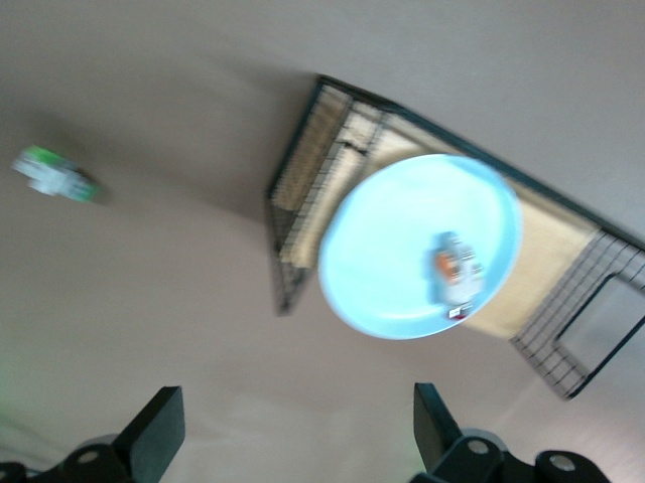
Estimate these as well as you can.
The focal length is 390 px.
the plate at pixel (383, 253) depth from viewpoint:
35.5 centimeters
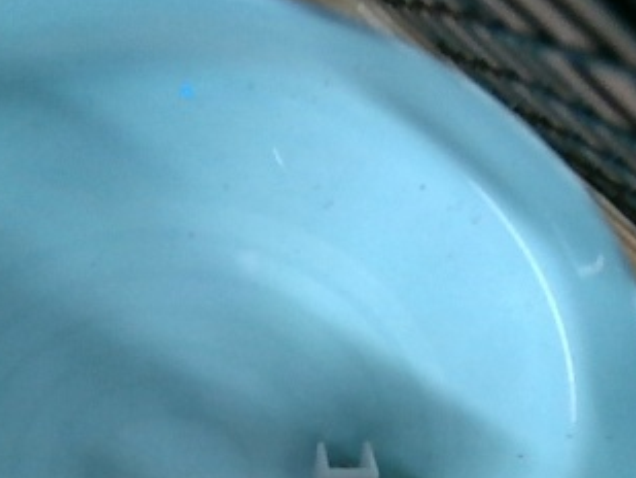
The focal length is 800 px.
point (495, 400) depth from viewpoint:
15.1 centimeters
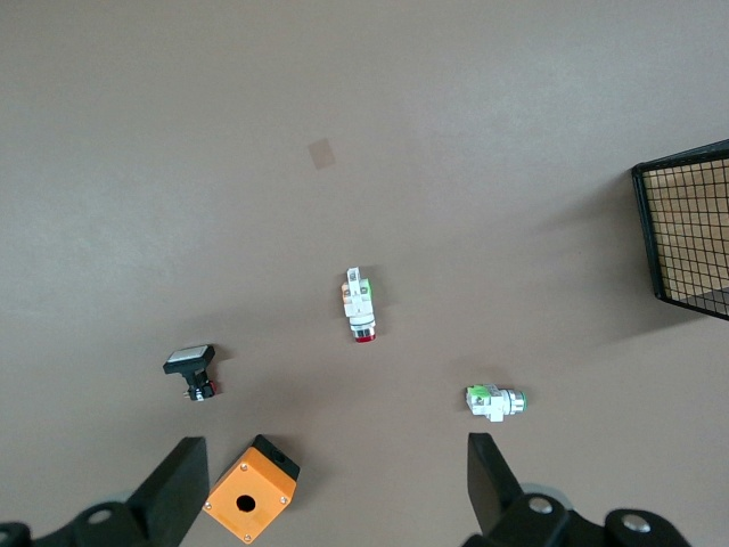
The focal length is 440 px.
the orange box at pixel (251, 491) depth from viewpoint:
48.8 centimeters
